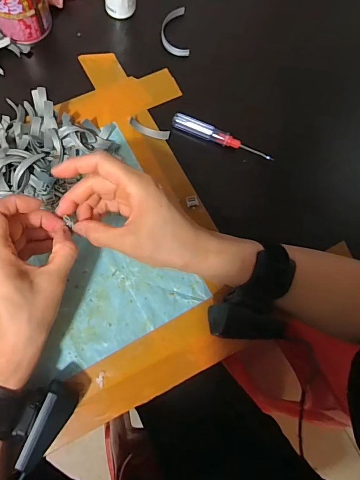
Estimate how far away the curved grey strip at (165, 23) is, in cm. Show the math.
Edge pixels: (179, 7), (183, 57)
Actual span parallel to the image plane ≈ 6.4 cm
Span in the image = √((183 − 179)² + (57 − 7)²) = 50 px
Focal length ≈ 350 px
Distance from the camera = focal length × actual span / span in the image = 350 × 6.4 / 50 = 44.8 cm
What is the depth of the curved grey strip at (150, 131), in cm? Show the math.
Edge pixels: (129, 121), (169, 138)
Actual span parallel to the image plane ≈ 5.0 cm
Span in the image = √((169 − 129)² + (138 − 121)²) = 43 px
Distance from the camera = focal length × actual span / span in the image = 350 × 5.0 / 43 = 40.7 cm
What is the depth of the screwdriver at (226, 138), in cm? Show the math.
Edge pixels: (172, 119), (273, 159)
Actual span parallel to the image plane ≈ 12.6 cm
Span in the image = √((273 − 172)² + (159 − 119)²) = 109 px
Distance from the camera = focal length × actual span / span in the image = 350 × 12.6 / 109 = 40.5 cm
